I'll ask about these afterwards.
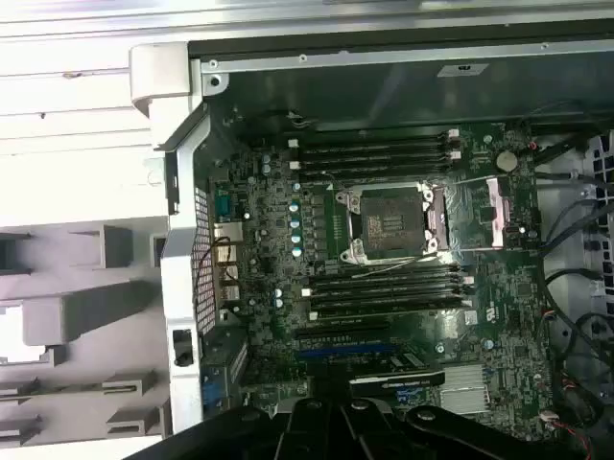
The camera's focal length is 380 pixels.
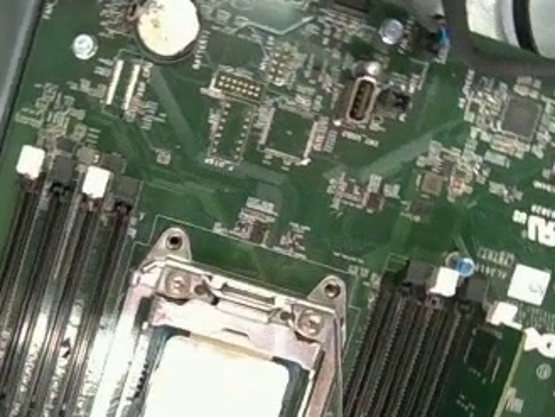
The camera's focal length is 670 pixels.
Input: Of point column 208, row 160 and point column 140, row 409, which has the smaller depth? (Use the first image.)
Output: Point column 208, row 160
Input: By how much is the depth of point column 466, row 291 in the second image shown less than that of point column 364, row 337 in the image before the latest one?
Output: 5.2 in
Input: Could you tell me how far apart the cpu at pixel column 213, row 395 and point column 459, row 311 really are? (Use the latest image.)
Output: Approx. 3.5 in
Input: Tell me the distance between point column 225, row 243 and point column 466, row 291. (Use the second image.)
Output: Approx. 3.1 in
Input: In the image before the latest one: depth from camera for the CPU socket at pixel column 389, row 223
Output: Approx. 14.1 in
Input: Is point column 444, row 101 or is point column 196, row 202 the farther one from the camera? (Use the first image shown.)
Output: Point column 444, row 101
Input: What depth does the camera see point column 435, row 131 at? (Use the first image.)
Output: Approx. 14.4 in
